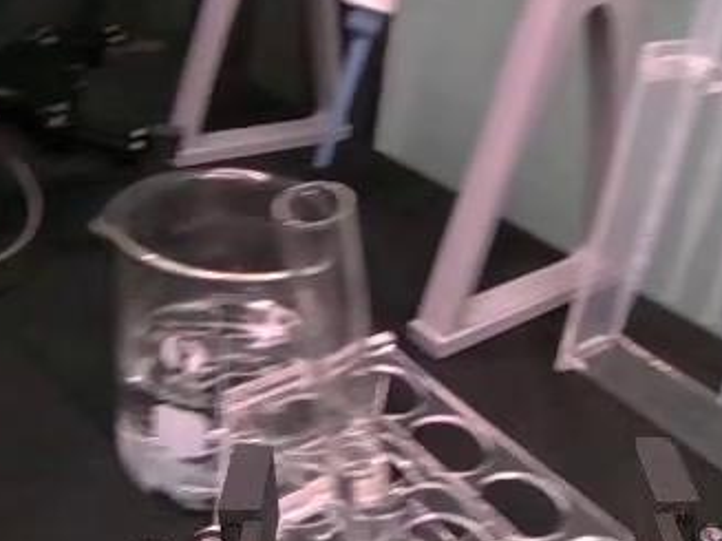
Next: the test tube at 330,330 or the spot at 14,458, which is closer to the camera? Answer: The test tube at 330,330
At what distance from the camera does the spot at 330,18 appear, in mm? No need to be exact. Answer: 686 mm
What is the distance between the camera and the spot at 416,210, in mm? No need to be exact. Answer: 648 mm
What margin of depth does the spot at 387,115 have over the spot at 338,76, in mm? No need to be exact. Answer: 430 mm
